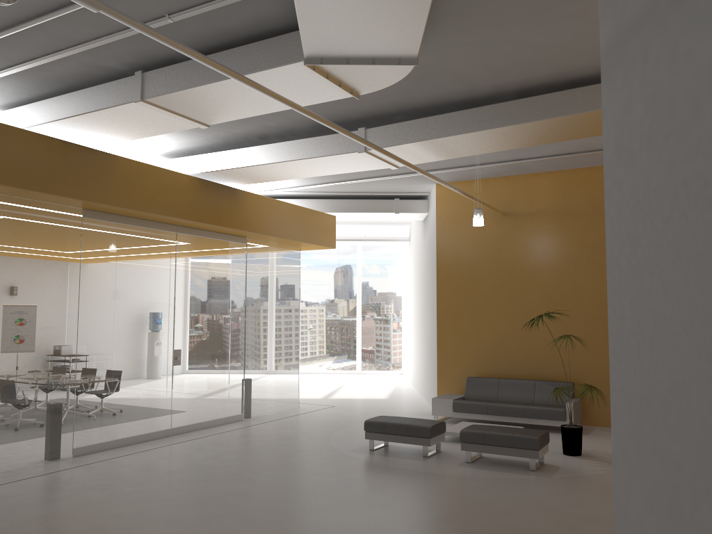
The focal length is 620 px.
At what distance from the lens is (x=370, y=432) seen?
856 cm

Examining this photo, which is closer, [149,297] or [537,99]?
[537,99]

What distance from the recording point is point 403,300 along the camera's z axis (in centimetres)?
1968

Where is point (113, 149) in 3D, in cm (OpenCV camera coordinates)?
(-381, -186, 971)

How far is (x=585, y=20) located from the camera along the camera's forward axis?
18.1ft

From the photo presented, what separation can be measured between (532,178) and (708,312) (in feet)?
28.9

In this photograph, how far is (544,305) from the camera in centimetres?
1108

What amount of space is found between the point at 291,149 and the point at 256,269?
3.43m

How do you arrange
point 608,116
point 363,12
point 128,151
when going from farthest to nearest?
point 128,151, point 363,12, point 608,116

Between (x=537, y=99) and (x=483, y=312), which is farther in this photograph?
(x=483, y=312)

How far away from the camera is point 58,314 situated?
795 centimetres

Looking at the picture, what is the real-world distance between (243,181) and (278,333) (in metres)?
3.35

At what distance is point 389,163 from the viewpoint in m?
8.70

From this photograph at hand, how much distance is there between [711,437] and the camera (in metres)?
2.87

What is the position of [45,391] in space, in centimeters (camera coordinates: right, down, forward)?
(-390, 156, 775)

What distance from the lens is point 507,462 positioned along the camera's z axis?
7860 millimetres

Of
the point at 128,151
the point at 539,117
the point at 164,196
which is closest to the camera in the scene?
the point at 539,117

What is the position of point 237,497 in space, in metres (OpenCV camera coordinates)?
(-1.21, 2.35, 6.29)

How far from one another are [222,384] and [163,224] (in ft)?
9.72

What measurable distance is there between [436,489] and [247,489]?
2.01 m

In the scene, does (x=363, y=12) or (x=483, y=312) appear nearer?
(x=363, y=12)

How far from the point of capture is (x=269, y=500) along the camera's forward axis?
618cm

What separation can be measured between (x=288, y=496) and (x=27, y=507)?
2509 mm
